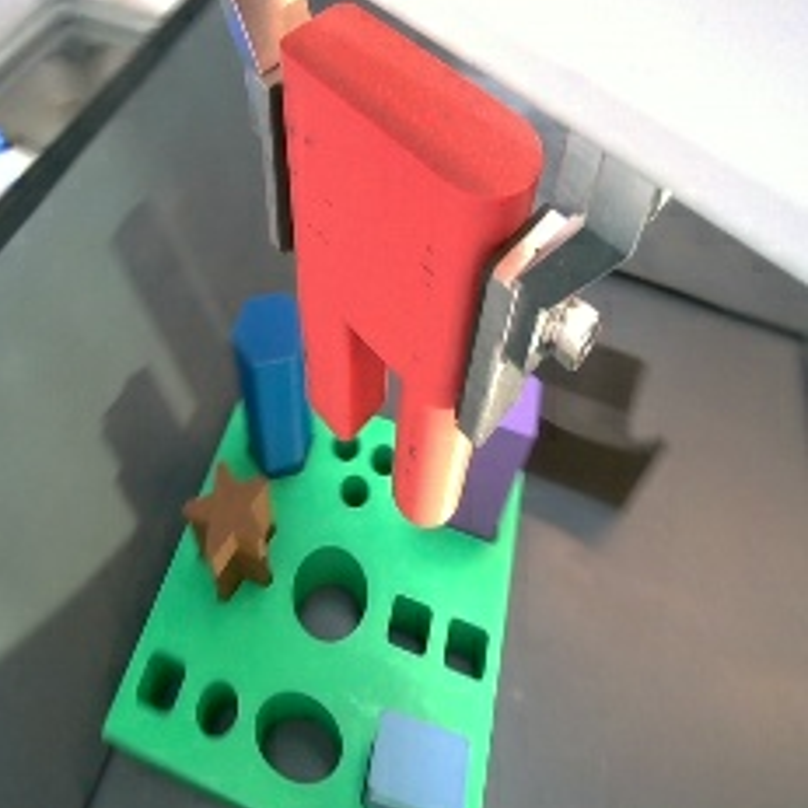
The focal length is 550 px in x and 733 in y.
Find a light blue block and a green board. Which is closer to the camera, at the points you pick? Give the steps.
Light blue block: at (417, 767), depth ≈ 28.4 cm
Green board: at (428, 645), depth ≈ 36.3 cm
Comparison: 28.4 < 36.3
Answer: light blue block
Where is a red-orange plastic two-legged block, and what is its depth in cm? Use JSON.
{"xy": [407, 176], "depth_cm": 11.4}
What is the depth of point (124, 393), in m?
0.406
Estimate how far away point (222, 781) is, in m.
0.323
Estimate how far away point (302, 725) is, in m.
0.384
